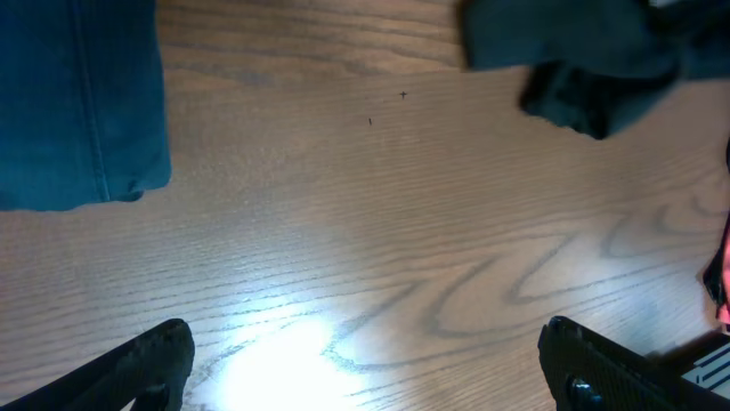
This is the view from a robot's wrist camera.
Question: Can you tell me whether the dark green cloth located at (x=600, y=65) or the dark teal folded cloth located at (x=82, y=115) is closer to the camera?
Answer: dark teal folded cloth

